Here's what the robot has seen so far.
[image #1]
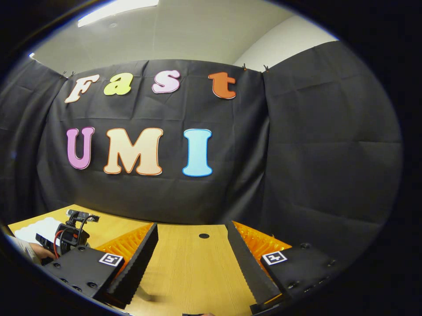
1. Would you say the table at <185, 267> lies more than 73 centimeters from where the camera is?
No.
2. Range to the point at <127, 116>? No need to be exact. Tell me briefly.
74 centimeters from the camera.
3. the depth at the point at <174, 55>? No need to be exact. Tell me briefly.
The point at <174, 55> sits about 182 centimeters away.
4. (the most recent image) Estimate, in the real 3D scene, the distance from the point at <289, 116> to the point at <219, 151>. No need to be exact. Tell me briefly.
Looks like 54 centimeters.
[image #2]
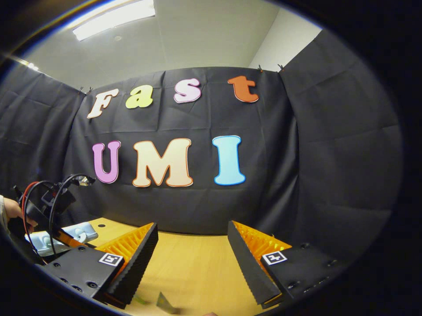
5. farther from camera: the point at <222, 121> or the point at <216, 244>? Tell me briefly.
The farther one is the point at <222, 121>.
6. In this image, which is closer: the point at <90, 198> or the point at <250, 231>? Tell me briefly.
The point at <250, 231> is nearer the lens.
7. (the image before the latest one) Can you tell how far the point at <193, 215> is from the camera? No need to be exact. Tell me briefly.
The point at <193, 215> sits about 80 centimeters away.
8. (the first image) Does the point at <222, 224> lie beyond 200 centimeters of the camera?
No.
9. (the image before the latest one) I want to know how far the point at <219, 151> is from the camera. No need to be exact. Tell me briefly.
Close to 86 centimeters.
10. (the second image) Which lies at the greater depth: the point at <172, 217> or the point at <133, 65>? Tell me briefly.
The farther one is the point at <133, 65>.
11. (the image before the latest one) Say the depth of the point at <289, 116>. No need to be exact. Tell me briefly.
I'd estimate 78 centimeters.
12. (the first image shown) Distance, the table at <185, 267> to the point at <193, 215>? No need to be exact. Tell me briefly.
approx 43 centimeters
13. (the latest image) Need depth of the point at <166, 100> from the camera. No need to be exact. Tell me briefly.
About 87 centimeters.
